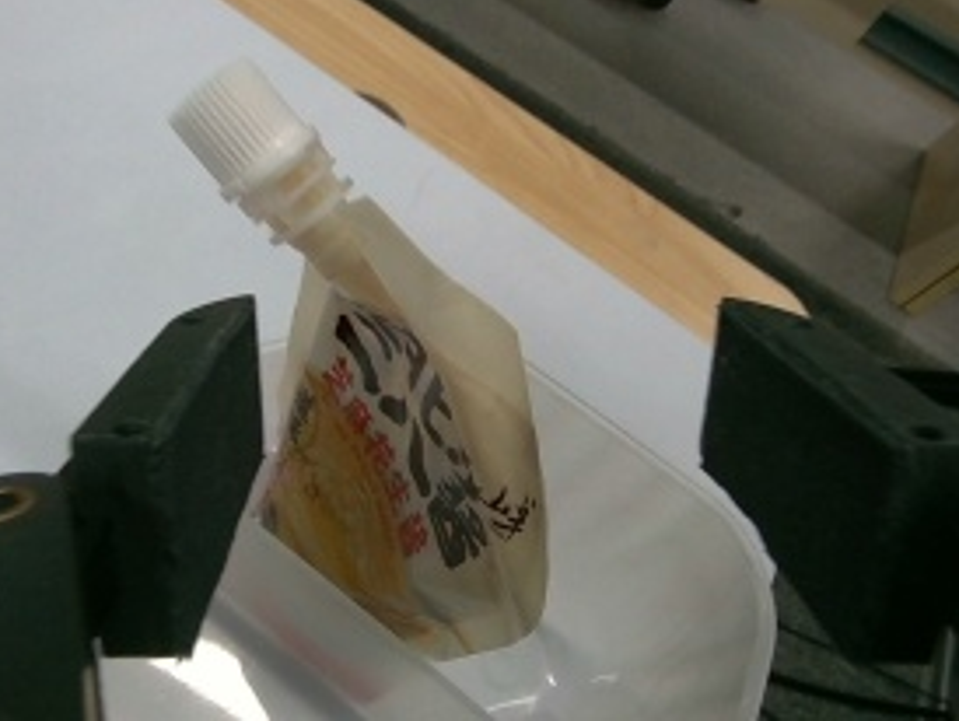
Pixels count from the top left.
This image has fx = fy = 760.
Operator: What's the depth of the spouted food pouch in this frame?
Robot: 128 millimeters
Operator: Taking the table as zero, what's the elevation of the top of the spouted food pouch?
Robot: 158 millimeters
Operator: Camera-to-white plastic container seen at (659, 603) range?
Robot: 204 millimeters
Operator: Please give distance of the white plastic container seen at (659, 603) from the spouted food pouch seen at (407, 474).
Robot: 114 millimeters
